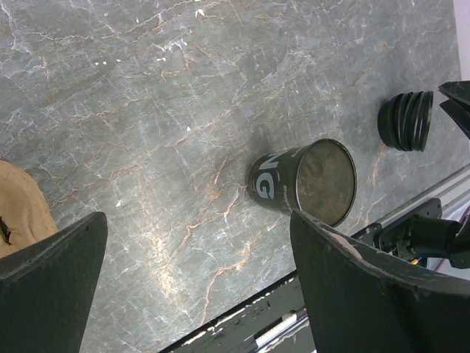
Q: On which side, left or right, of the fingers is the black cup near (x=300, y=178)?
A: Confirmed: right.
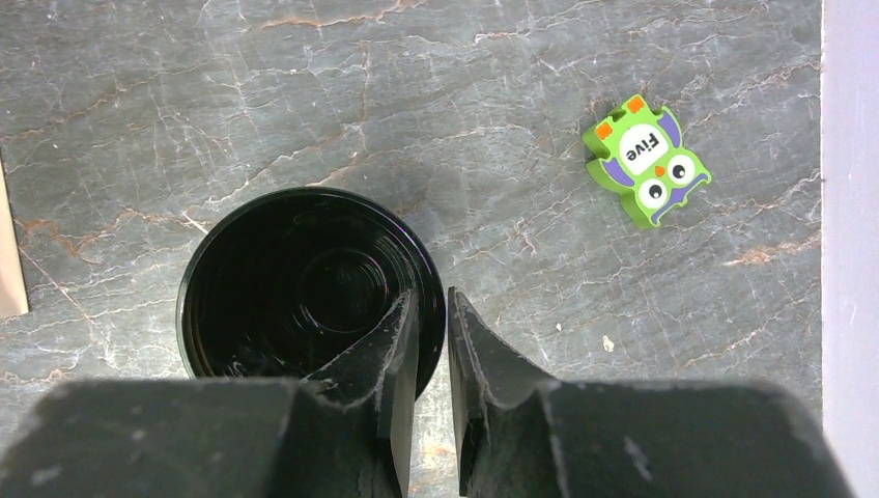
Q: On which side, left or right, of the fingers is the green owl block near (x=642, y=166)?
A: Confirmed: right.
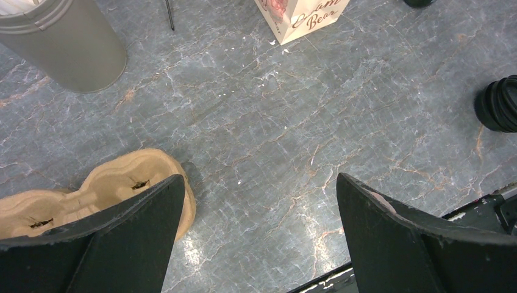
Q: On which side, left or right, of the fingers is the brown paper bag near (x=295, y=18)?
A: Confirmed: right.
